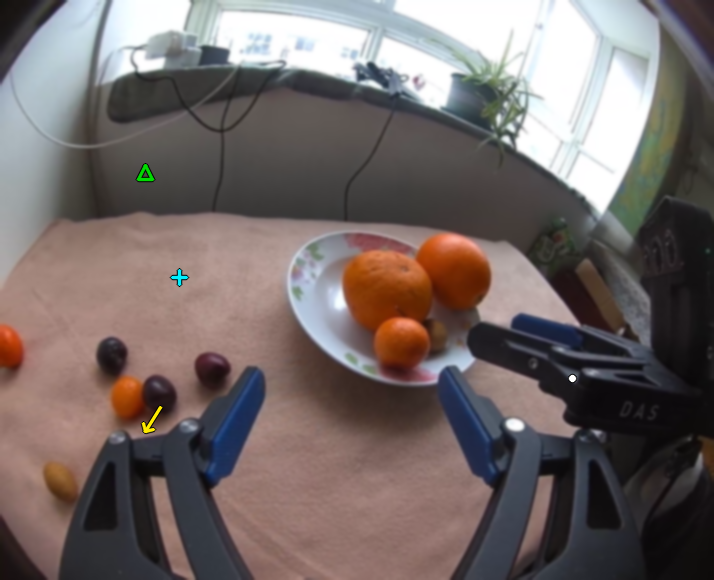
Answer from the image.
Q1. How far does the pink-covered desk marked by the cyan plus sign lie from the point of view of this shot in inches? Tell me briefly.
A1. Looks like 8 in.

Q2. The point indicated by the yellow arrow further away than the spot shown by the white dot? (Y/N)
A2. Y

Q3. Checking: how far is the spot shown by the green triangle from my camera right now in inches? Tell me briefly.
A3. The camera is 13 in from the spot shown by the green triangle.

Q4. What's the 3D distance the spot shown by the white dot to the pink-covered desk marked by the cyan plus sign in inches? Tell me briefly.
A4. Estimated: 11 in.

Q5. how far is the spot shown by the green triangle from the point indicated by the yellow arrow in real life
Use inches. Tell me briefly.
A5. 17 in

